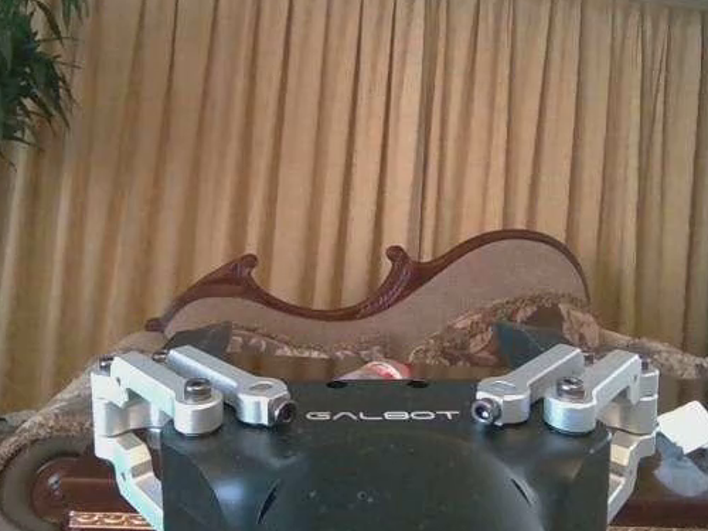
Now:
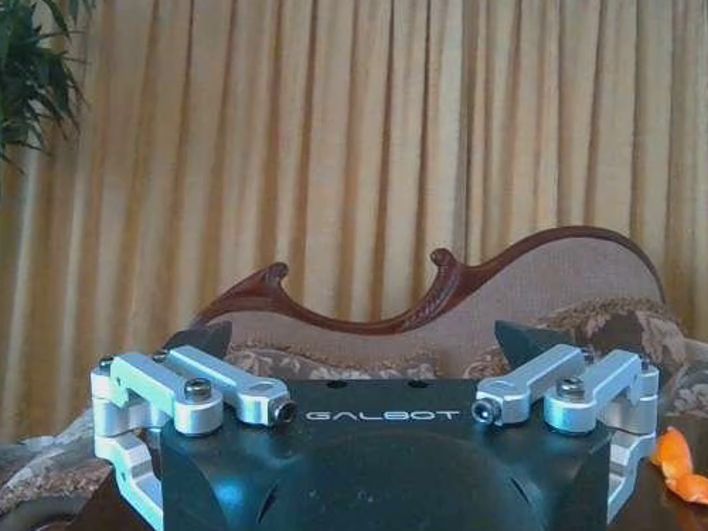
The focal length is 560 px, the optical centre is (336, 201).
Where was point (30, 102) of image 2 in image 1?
[24, 101]
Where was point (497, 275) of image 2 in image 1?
[444, 270]
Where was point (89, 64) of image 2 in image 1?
[79, 67]
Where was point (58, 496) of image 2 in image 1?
[67, 435]
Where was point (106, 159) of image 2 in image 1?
[91, 154]
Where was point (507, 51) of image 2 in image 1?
[463, 69]
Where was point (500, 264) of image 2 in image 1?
[447, 261]
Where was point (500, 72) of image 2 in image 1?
[456, 88]
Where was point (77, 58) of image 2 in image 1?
[68, 62]
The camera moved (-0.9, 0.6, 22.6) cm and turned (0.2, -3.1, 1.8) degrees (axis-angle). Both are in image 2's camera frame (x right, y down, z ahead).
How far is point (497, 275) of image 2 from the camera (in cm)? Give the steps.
Same point in image 1: (444, 270)
Lens distortion: small
Corrected for the turn = (444, 270) rotated by (-0.2, 3.1, -1.8) degrees = (478, 269)
Disparity in x = 478 - 497 = -19 px
Pixels from centre = 478 - 336 = 142 px
Depth = (focal length * move right - pixels from centre * move ahead) / disparity = (560 * (-0.9) - 142 * 22.6) / (-19) = (-504 - 3209.2) / (-19) = -3713.2 / (-19) = 195.4 cm
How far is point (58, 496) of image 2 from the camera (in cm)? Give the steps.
Same point in image 1: (67, 435)
Lens distortion: small
Corrected for the turn = (67, 435) rotated by (-0.2, 3.1, -1.8) degrees = (110, 439)
Disparity in y = 439 - 496 = -57 px
Pixels from centre = 439 - 201 = 238 px
Depth = (focal length * move down - pixels from centre * move ahead) / disparity = (560 * 0.6 - 238 * 22.6) / (-57) = (336 - 5378.8) / (-57) = -5042.8 / (-57) = 88.5 cm
